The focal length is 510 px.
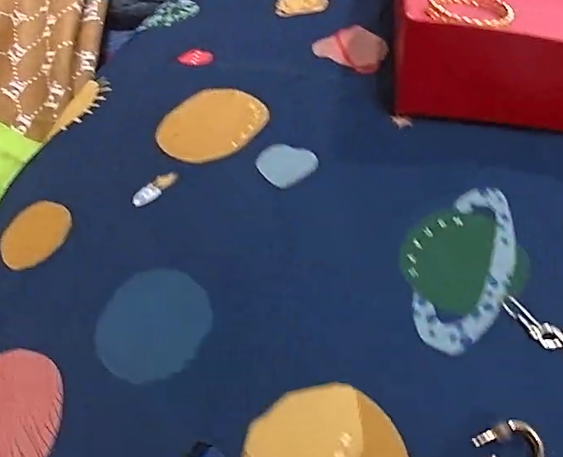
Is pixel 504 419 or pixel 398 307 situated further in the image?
pixel 398 307

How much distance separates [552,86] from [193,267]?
0.548 ft

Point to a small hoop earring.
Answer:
[514, 448]

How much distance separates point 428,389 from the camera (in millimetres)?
137

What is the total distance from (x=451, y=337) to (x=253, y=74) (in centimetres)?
17.6

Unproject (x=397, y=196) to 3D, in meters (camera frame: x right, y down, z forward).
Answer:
(0.044, -0.013, 0.191)

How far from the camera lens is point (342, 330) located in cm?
15.4

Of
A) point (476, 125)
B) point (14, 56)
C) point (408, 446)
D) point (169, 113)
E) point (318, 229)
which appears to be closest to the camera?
point (408, 446)

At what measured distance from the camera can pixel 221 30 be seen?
30.7 centimetres

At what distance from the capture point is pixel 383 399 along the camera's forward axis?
0.137 m

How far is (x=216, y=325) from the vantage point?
0.522 ft

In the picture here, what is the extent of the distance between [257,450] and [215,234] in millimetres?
82

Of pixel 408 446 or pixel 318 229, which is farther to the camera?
pixel 318 229

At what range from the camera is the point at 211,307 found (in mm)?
164

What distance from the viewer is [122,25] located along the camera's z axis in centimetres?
51.4

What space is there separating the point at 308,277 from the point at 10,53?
0.954ft

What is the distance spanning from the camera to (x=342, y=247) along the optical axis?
176 millimetres

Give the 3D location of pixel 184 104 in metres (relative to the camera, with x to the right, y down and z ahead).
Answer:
(-0.050, -0.063, 0.249)
